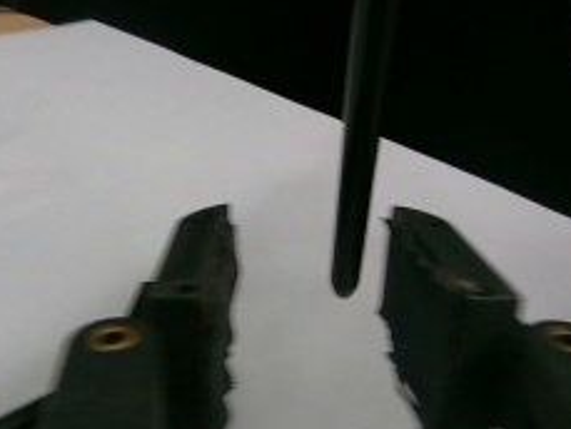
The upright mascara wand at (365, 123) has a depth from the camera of 9cm.
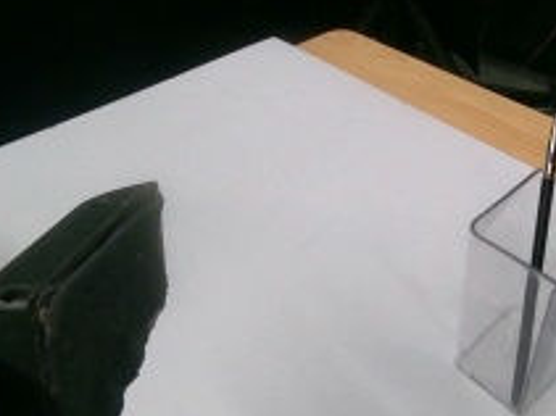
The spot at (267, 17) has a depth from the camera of 139cm.
